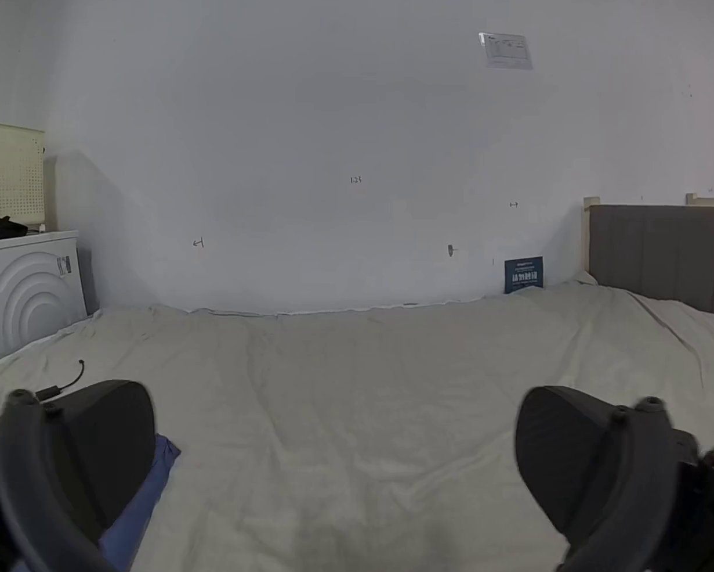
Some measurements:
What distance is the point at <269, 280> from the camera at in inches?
48.5 inches.

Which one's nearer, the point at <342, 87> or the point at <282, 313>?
The point at <342, 87>.

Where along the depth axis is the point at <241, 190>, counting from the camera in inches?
45.6 inches.

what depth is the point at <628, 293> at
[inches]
33.4 inches.

